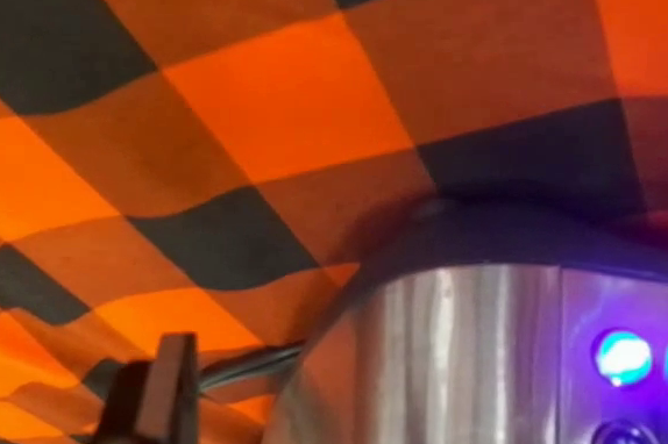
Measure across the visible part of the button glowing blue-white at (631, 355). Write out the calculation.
True size ≈ 1.1 cm
Opposite edges: (595, 363), (651, 352)
Size in the image = √((651 − 595)² + (363 − 352)²) = 57 px
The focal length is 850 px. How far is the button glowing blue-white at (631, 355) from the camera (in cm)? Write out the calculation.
Depth = focal length × true size / size in the image = 850 × 1.1 / 57 = 16.4 cm
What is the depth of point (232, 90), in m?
0.172
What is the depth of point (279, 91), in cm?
17.0
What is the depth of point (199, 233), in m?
0.222
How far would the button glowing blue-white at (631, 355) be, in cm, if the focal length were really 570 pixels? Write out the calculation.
Depth = focal length × true size / size in the image = 570 × 1.1 / 57 = 11.0 cm
